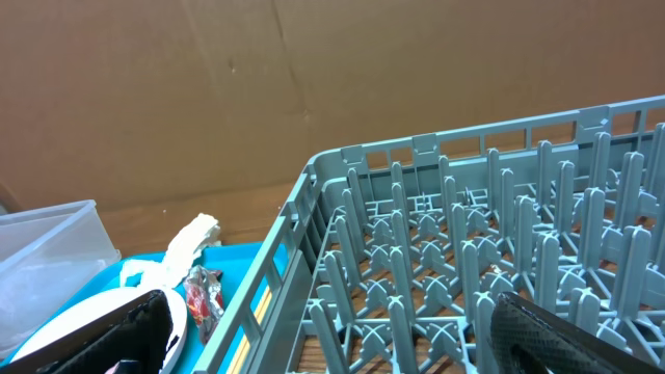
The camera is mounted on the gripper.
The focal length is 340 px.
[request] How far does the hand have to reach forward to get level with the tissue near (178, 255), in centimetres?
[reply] Approx. 30.0 centimetres.
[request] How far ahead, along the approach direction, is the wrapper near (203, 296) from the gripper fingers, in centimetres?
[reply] Approx. 18.6 centimetres.
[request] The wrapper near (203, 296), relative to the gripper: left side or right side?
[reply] Left.
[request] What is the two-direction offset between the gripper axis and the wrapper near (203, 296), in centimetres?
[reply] 12.7 centimetres left, 16.9 centimetres down.
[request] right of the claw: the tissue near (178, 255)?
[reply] No.
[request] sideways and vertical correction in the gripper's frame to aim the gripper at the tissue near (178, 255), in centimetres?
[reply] 20.6 centimetres left, 20.2 centimetres down.
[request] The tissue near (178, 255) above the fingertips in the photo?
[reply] Yes.
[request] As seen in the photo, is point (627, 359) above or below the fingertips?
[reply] Below.
